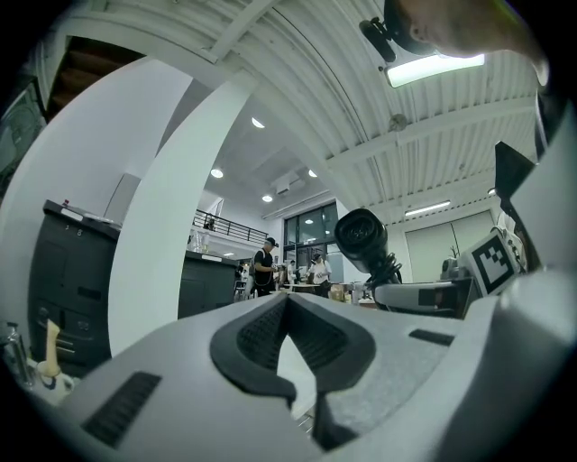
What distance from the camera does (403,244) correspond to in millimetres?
3816

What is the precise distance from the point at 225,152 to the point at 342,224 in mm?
5840

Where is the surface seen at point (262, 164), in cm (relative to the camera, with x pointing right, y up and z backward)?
(-99.8, 267.1, -527.5)

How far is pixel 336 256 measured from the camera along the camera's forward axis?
541.3 centimetres

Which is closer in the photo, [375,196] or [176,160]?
[176,160]

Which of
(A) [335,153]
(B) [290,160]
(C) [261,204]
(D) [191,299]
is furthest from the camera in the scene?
(C) [261,204]

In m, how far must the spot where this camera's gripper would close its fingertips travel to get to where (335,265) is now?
5.762

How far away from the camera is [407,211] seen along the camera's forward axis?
2603mm

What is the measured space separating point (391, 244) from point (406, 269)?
997 millimetres

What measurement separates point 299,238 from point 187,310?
628.2 centimetres

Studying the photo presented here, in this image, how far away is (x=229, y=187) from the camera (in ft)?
20.534

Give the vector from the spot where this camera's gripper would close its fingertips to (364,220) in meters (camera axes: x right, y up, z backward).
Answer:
(0.098, 0.065, -0.060)

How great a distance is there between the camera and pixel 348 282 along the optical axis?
4535 mm

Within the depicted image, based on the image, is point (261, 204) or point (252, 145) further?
point (261, 204)

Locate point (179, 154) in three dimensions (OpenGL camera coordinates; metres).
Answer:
(-0.401, 0.279, -0.394)

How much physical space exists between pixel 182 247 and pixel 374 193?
10.743ft

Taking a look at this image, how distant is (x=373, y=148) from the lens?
144.0 cm

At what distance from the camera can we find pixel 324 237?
5.975 m

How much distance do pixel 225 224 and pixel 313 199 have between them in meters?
4.379

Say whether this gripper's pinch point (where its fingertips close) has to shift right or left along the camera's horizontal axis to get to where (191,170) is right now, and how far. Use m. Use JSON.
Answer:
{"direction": "left", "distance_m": 0.366}

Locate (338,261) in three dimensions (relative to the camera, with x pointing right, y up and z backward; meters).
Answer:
(2.115, -1.318, -5.303)

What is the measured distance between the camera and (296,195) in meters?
6.726

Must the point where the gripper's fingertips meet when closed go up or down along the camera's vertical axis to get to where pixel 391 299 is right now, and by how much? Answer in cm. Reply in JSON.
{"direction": "down", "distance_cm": 3.5}

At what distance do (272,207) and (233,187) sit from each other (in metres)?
2.398

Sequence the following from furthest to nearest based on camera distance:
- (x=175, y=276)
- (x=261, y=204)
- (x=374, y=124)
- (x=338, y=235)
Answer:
(x=261, y=204), (x=374, y=124), (x=175, y=276), (x=338, y=235)

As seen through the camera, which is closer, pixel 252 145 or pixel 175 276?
pixel 175 276

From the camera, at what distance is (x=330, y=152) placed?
177.4 cm
